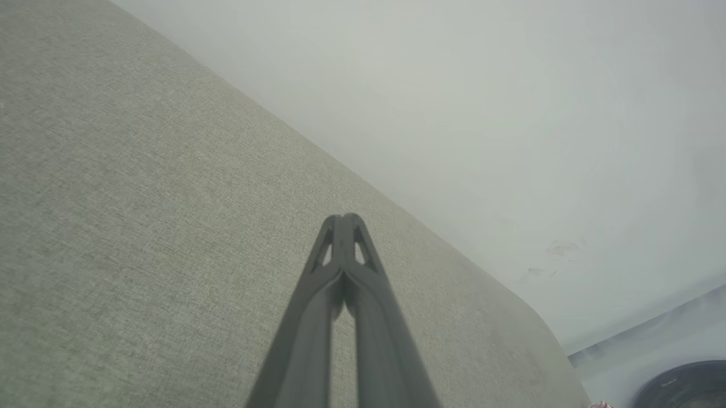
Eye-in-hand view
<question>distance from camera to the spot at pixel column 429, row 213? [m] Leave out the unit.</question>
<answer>0.751</answer>
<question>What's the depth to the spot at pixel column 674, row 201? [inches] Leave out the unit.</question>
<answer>28.9</answer>
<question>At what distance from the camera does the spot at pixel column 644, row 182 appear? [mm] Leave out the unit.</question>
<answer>705</answer>
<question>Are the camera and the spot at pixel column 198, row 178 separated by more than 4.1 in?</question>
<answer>yep</answer>
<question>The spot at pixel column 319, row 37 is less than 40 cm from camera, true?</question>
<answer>nope</answer>
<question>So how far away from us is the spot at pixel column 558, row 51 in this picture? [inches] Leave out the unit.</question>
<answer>21.8</answer>
